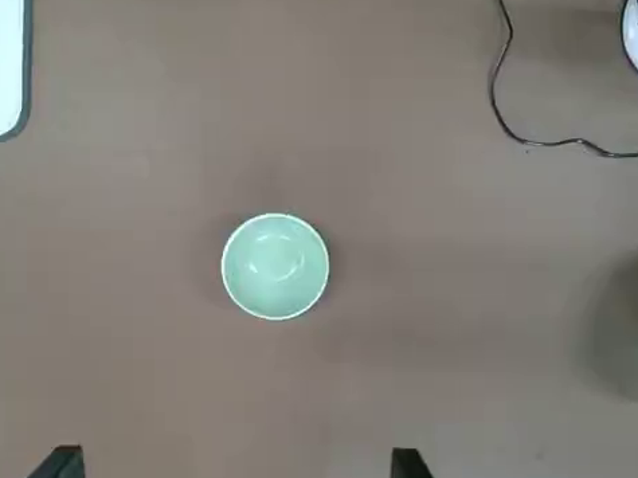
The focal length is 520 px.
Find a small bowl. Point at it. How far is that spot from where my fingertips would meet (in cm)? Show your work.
Where the fingertips would meet: at (240, 457), depth: about 15.6 cm
Small bowl: at (274, 265), depth: about 62.1 cm
Ahead = object depth - fingertip depth = 62.1 - 15.6 = 46.5 cm
Right of the fingertips: about 1.6 cm
Down from the fingertips: about -7.8 cm
Straight-line distance = sqrt(ahead^2 + right^2 + down^2) = sqrt(46.5^2 + 1.6^2 + (-7.8)^2) = 47.2 cm
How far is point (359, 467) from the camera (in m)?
0.689
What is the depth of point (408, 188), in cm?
61.9
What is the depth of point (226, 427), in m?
0.676
